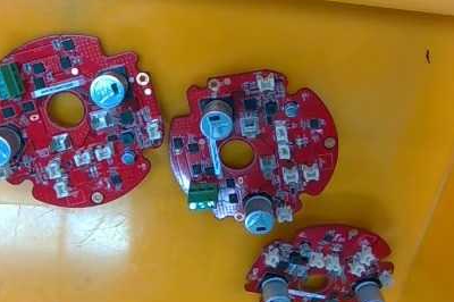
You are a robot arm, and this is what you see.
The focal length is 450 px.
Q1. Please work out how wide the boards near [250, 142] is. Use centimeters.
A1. around 9.2 cm

